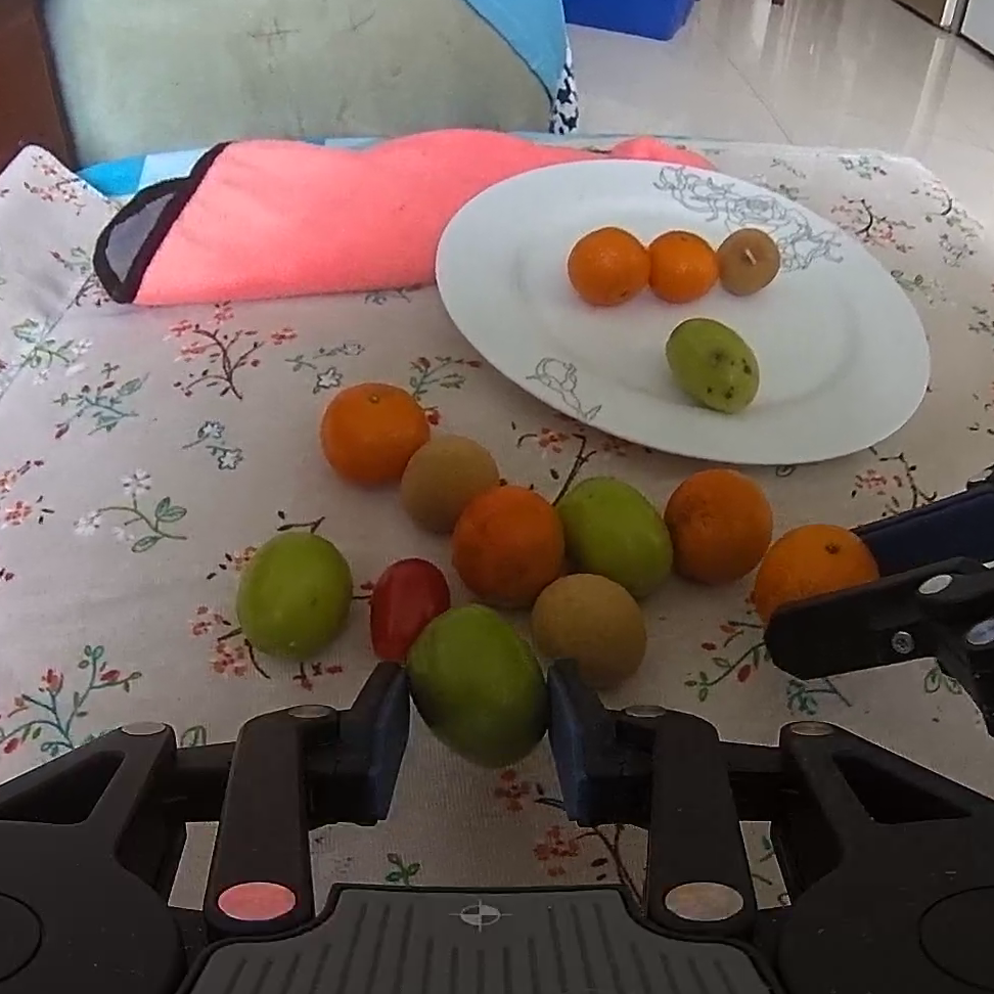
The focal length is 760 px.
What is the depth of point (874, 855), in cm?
6.2
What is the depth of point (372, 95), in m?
0.421
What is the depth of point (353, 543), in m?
0.224
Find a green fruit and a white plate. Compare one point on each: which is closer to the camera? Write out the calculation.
Green fruit: at (478, 679), depth ~ 14.4 cm
White plate: at (842, 319), depth ~ 29.6 cm
Depths: 14.4 < 29.6
Answer: green fruit
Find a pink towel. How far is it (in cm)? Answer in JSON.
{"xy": [298, 219], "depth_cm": 30.1}
